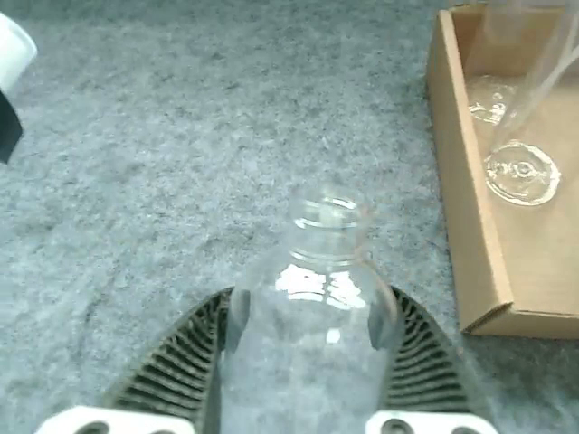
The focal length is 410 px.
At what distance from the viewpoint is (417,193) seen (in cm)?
20.4

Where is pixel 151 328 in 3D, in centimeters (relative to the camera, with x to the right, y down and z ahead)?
(-6.5, 4.8, 17.8)

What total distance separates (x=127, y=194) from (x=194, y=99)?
0.070 m

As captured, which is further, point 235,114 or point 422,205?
point 235,114

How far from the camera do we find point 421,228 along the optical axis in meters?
0.195

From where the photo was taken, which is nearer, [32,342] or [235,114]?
[32,342]

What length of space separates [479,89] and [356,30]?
86mm

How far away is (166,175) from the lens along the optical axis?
215 mm

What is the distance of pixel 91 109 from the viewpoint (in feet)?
0.781

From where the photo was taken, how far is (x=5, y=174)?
21.9cm

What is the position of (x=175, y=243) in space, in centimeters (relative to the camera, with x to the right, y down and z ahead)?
(-6.0, 1.3, 19.6)

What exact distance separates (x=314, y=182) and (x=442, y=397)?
13.9 centimetres

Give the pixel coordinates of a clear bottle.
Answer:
[321, 262]

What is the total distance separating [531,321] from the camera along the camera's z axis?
0.471 feet

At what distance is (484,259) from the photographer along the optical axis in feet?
0.480

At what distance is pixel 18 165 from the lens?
22.2cm

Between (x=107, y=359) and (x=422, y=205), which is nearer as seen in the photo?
(x=107, y=359)

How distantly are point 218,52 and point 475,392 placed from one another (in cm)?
23.8
